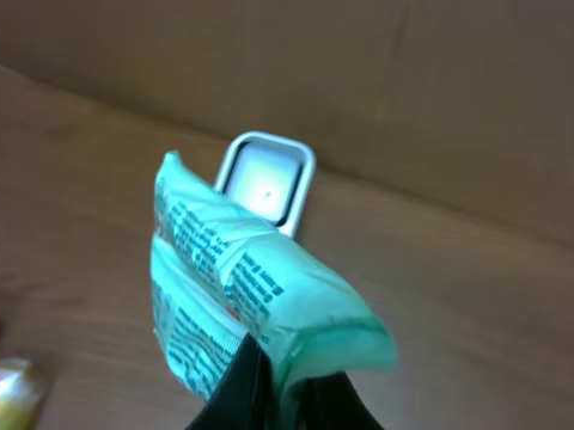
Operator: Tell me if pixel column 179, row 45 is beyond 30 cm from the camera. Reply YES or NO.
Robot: YES
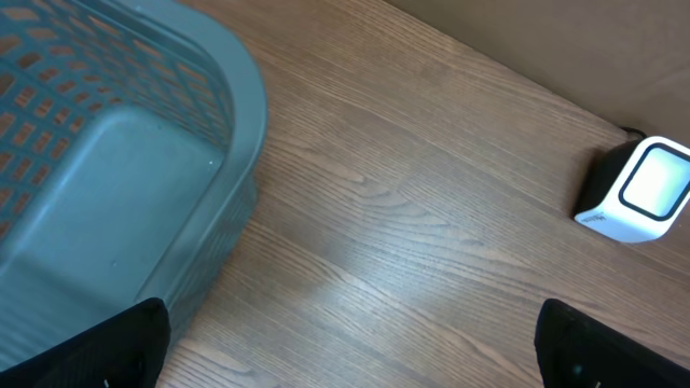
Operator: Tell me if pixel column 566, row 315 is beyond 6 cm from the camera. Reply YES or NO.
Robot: YES
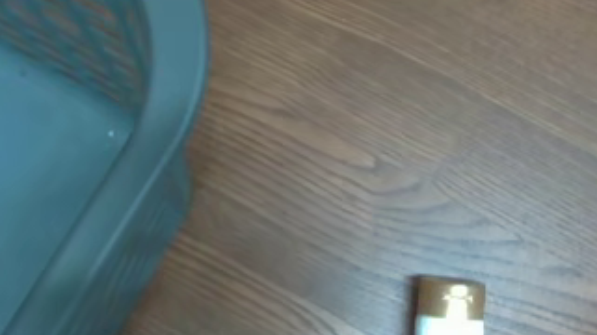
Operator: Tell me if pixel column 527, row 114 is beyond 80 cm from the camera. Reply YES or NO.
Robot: NO
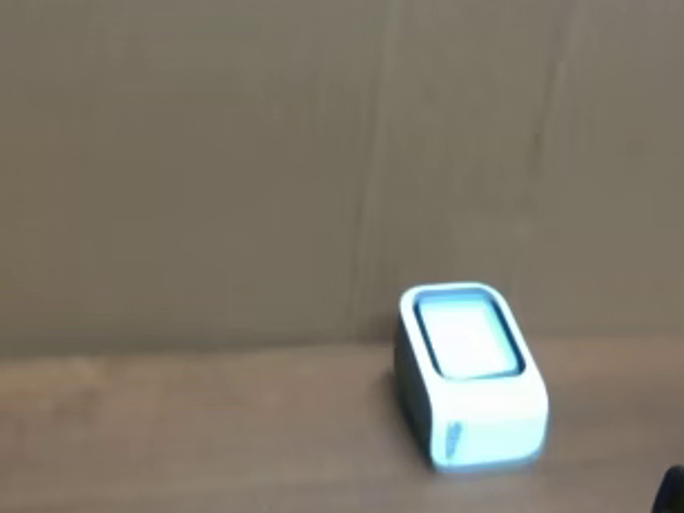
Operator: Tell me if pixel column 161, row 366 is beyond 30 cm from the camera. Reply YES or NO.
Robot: YES
